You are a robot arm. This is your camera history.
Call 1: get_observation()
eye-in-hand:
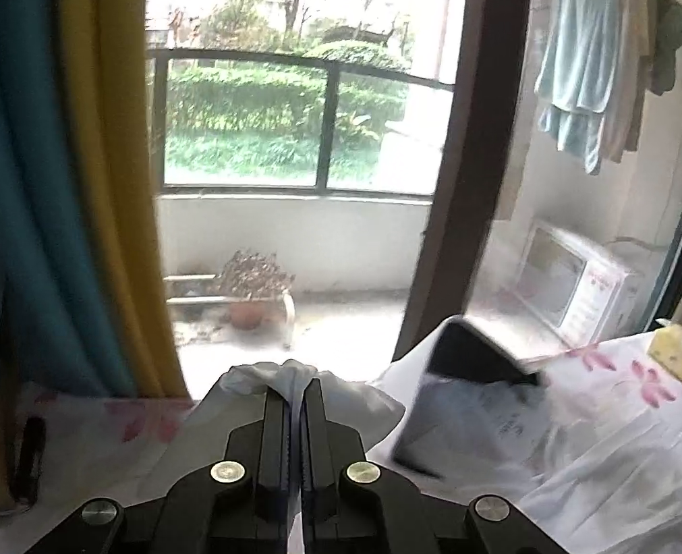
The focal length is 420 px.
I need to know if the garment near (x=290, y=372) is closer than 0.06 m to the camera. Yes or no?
no
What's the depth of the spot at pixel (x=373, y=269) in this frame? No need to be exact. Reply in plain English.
Measured from the camera, the spot at pixel (x=373, y=269) is 2.1 m away.
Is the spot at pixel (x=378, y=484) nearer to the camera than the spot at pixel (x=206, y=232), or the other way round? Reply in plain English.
Of the spot at pixel (x=378, y=484) and the spot at pixel (x=206, y=232), the one nearer the lens is the spot at pixel (x=378, y=484).
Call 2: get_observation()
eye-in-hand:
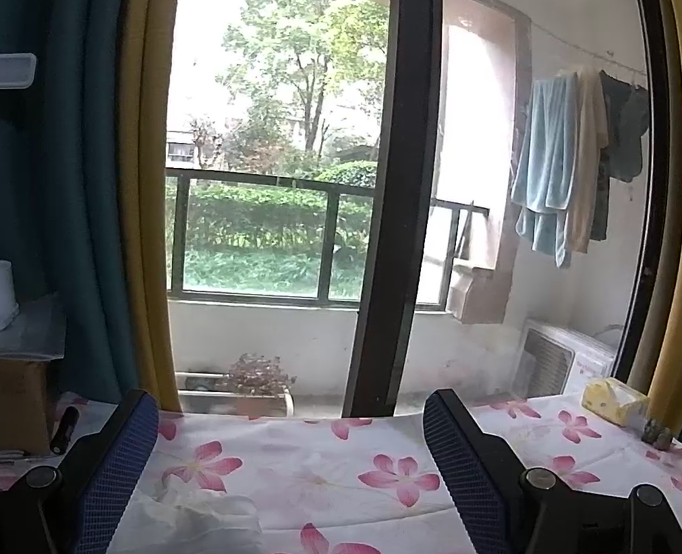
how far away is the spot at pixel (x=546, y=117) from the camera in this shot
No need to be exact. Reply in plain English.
Along the camera's viewing axis, the spot at pixel (x=546, y=117) is 1.5 m out.
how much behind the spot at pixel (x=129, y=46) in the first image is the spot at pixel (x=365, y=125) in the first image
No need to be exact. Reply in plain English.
The spot at pixel (x=365, y=125) in the first image is farther from the camera than the spot at pixel (x=129, y=46) in the first image by 1.7 m.
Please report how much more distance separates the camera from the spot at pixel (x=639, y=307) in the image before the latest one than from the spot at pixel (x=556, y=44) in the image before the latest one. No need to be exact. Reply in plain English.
Relative to the camera, the spot at pixel (x=639, y=307) in the image before the latest one is deeper than the spot at pixel (x=556, y=44) in the image before the latest one by 0.3 m.
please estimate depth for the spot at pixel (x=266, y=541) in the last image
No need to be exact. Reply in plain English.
The camera is separated from the spot at pixel (x=266, y=541) in the last image by 0.3 m.
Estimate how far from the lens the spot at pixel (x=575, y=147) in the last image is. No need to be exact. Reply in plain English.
Measured from the camera, the spot at pixel (x=575, y=147) in the last image is 1.4 m away.
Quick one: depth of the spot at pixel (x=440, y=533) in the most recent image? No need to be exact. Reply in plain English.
Relative to the camera, the spot at pixel (x=440, y=533) in the most recent image sits at a depth of 0.4 m.
